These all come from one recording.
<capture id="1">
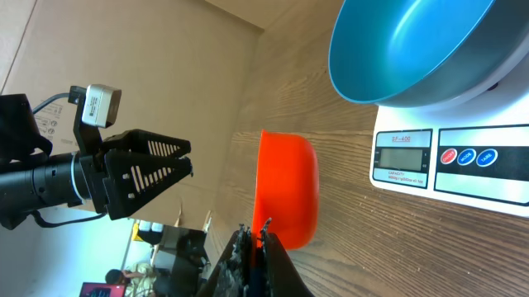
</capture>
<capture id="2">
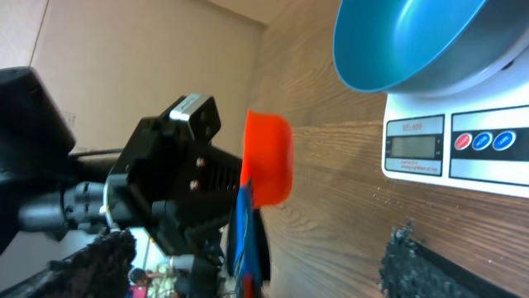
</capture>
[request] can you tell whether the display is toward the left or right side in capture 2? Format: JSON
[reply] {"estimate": "right"}
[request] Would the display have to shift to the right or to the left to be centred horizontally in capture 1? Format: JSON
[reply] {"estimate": "left"}
